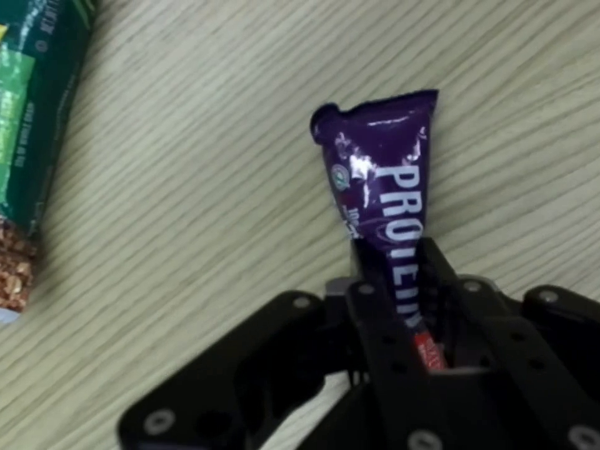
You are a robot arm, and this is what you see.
Query: Which one is closer to the lens, the point at (x=113, y=413) or the green granola bar near (x=0, y=125), in this image?
Result: the green granola bar near (x=0, y=125)
Query: How much farther from the viewer is the point at (x=0, y=304) than the purple protein bar near (x=382, y=144) in cm?
Result: about 2.4 centimeters
Query: How far into the scene is the point at (x=320, y=293), counting from the camera in cm?
Result: about 18.8 centimeters
Query: What distance is there between the point at (x=547, y=410) and the point at (x=320, y=293) in cm?
Result: about 11.8 centimeters
